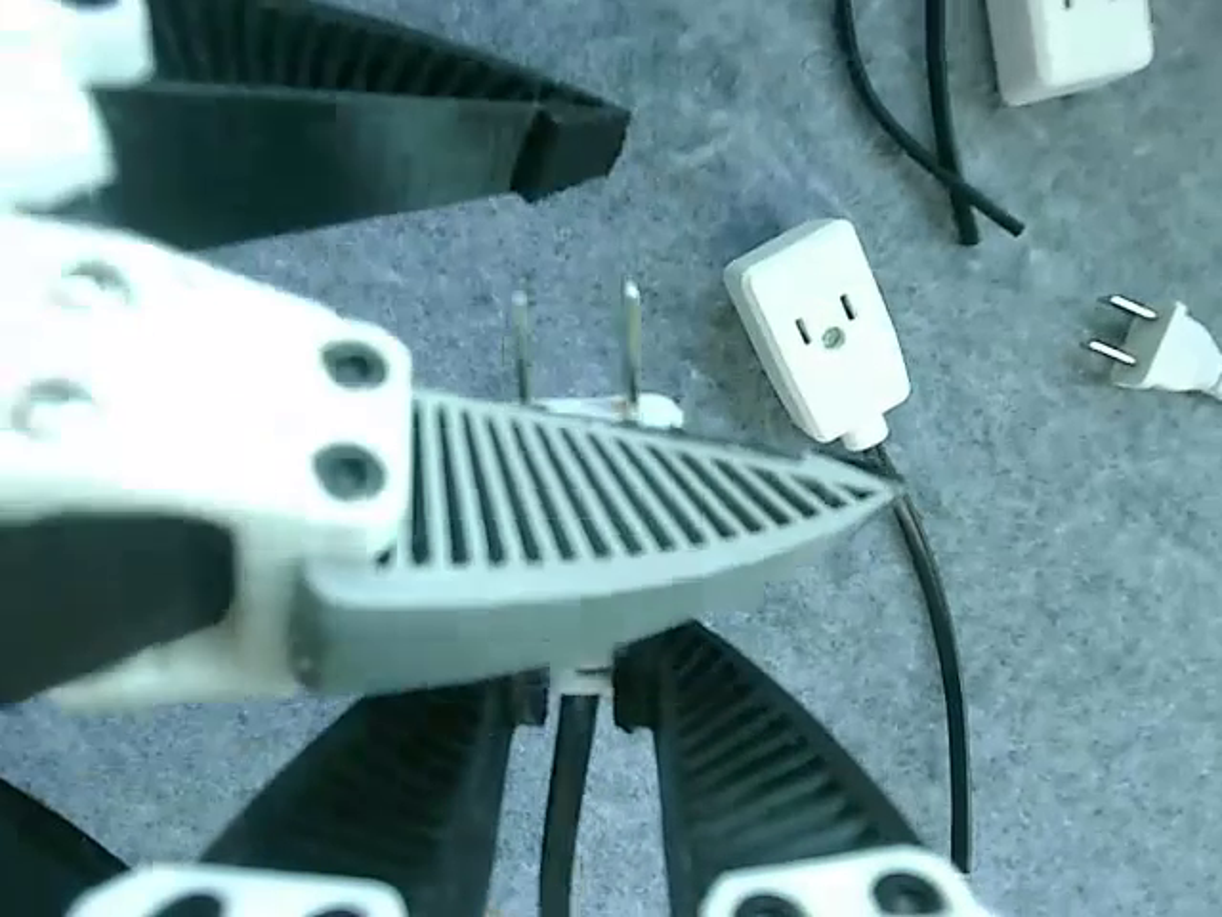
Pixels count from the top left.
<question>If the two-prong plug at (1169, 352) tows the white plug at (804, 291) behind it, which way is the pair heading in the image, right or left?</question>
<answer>right</answer>
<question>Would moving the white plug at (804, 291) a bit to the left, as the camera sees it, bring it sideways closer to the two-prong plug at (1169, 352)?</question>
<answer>no</answer>
